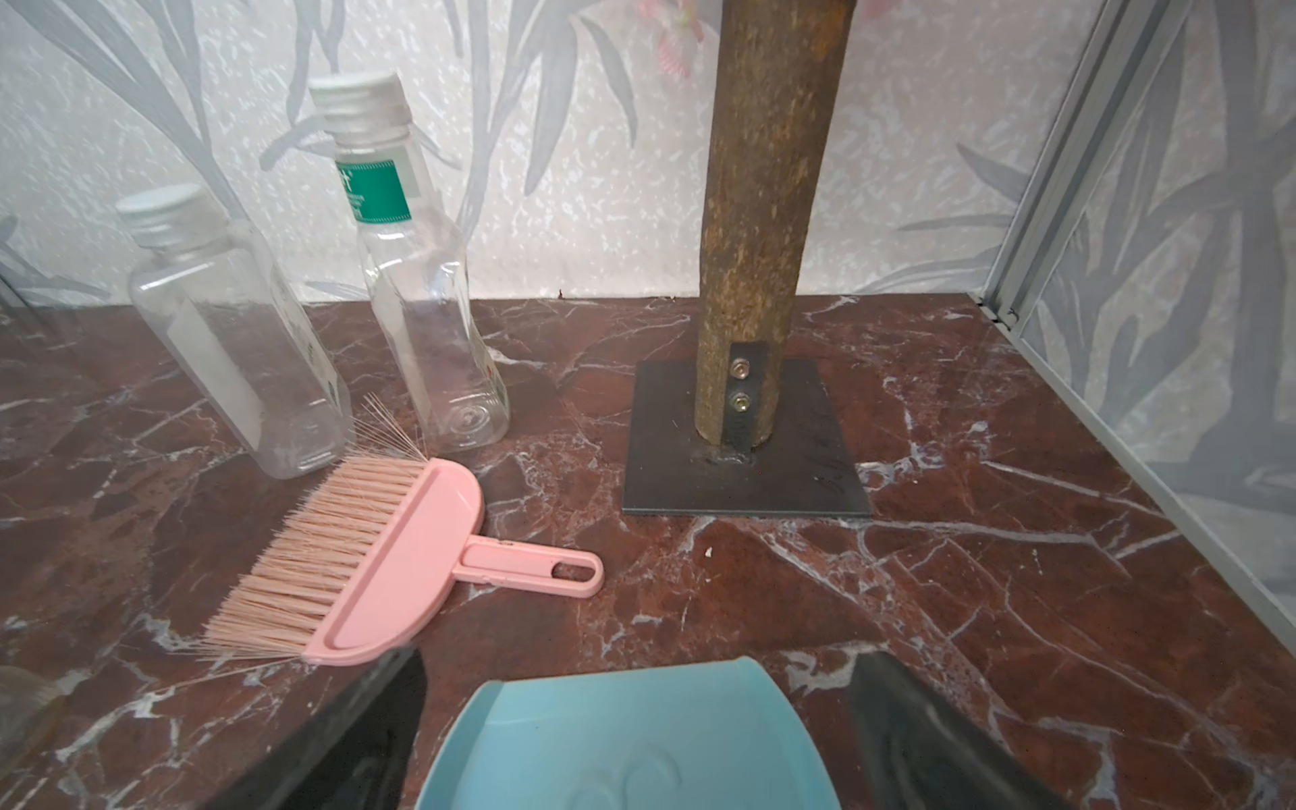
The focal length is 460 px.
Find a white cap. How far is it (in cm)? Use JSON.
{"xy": [358, 99], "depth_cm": 21.0}
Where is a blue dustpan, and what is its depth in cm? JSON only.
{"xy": [690, 735], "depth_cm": 18.6}
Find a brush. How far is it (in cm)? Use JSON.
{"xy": [362, 563], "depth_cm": 25.1}
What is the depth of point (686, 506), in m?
0.272
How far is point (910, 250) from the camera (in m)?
0.460
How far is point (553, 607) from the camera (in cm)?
23.5
